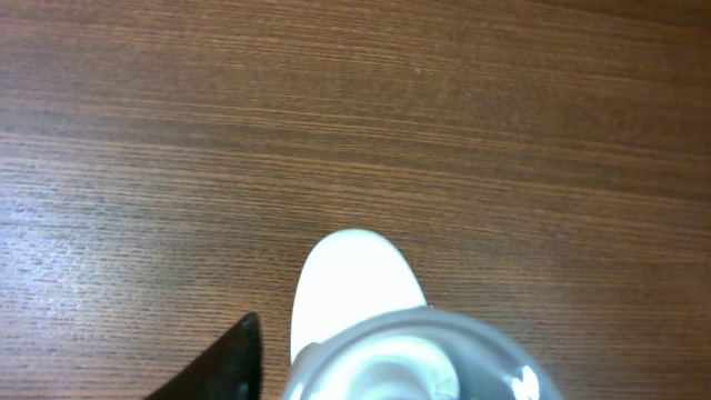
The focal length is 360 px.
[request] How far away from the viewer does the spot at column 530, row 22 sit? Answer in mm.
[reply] 230
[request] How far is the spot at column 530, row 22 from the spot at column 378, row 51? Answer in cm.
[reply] 10.4
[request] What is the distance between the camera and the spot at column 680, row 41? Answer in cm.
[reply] 23.9
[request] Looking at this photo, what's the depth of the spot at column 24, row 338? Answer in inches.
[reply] 6.1
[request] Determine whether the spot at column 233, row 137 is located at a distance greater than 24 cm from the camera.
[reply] no
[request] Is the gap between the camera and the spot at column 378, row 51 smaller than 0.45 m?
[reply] yes
